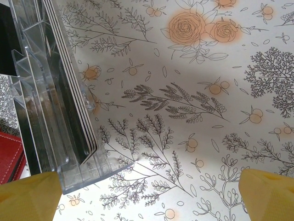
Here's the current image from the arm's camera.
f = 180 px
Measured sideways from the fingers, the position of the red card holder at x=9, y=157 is 144 millimeters to the left.
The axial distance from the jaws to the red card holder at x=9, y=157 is 77 millimeters.
